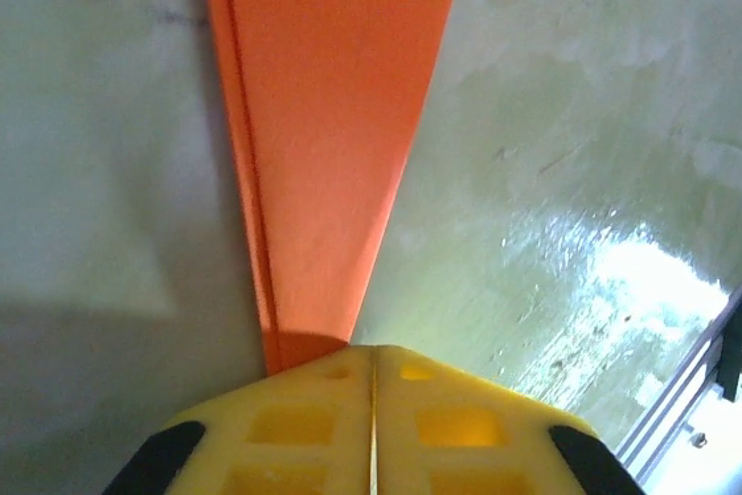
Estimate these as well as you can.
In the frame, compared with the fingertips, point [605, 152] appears higher.
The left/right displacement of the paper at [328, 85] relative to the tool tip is 0.6cm left.
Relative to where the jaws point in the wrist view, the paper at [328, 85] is 4.9cm up.
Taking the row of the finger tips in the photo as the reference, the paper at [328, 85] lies above it.
